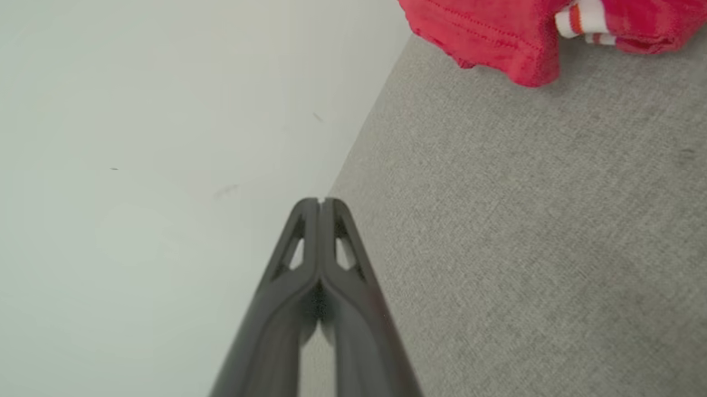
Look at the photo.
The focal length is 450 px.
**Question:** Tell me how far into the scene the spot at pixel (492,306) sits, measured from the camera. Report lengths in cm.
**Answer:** 19.3

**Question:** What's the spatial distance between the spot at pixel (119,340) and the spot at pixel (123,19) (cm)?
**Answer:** 56.2

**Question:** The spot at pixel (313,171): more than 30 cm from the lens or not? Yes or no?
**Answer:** yes

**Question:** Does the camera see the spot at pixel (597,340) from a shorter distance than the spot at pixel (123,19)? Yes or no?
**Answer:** yes

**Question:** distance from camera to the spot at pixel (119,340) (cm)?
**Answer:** 78.2

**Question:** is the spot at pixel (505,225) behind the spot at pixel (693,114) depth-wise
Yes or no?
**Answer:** yes

